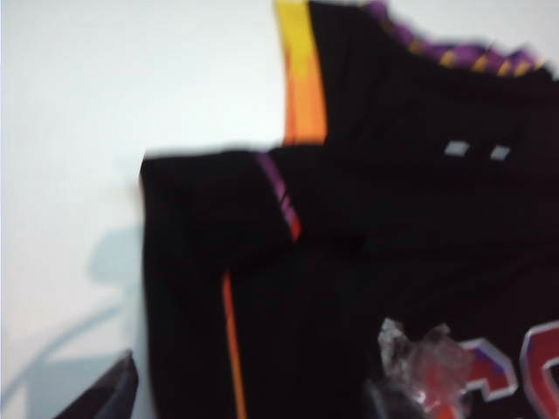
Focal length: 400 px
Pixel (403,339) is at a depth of 22.7cm.
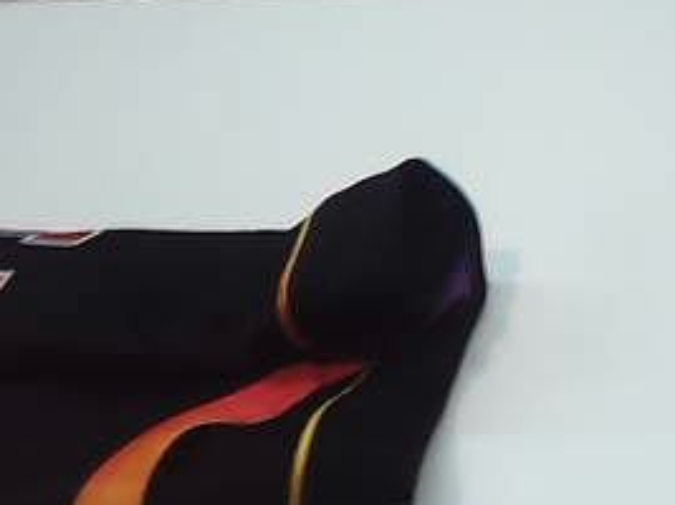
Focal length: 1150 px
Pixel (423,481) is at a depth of 33.1cm.
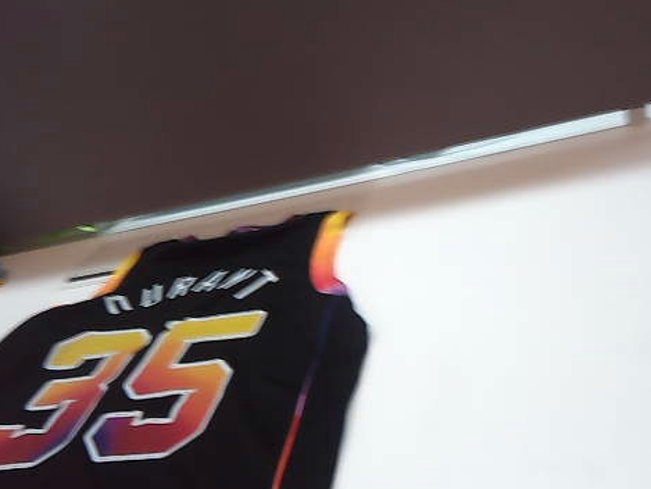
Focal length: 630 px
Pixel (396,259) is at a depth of 58.0cm.
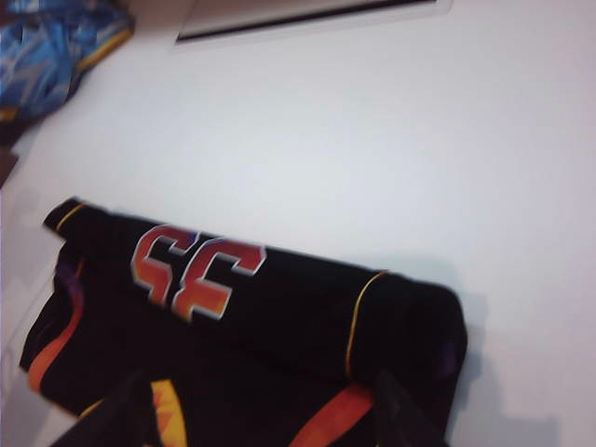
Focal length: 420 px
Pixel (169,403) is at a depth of 33.1cm.
